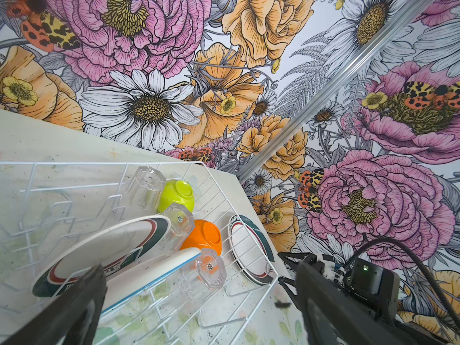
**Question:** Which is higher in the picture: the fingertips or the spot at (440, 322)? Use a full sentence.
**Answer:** The fingertips are higher in the picture.

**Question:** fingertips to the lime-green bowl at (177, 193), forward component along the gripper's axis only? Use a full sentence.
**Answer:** Counting only the direction the gripper points, the lime-green bowl at (177, 193) is ahead of the jaw tips by 0.333 metres.

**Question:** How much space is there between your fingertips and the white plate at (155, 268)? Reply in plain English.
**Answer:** Straight-line range from the fingertips to the white plate at (155, 268): 0.112 metres.

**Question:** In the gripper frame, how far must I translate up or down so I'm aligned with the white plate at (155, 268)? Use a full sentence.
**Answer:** In the end effector's frame, the vertical correction needed to align with the white plate at (155, 268) is 0.080 metres down.

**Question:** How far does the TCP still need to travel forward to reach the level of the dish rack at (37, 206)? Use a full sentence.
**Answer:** Depth-wise, along the approach, the dish rack at (37, 206) lies in front of the fingers by 0.218 metres.

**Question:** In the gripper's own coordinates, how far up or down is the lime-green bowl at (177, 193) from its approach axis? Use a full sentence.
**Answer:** For the arm to point straight at the lime-green bowl at (177, 193), its up/down shift in the gripper's frame is 0.178 metres down.

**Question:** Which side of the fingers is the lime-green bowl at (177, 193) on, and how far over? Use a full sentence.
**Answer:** With respect to the gripper tips, the lateral displacement of the lime-green bowl at (177, 193) is 0.055 metres to the left.

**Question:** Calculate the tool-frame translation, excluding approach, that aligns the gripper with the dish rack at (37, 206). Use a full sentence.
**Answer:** The sideways and vertical offset from the gripper's axis to the dish rack at (37, 206) is 0.286 metres to the left and 0.125 metres down.

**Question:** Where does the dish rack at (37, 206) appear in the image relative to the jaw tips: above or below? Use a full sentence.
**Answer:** The dish rack at (37, 206) appears above the jaw tips in the image.

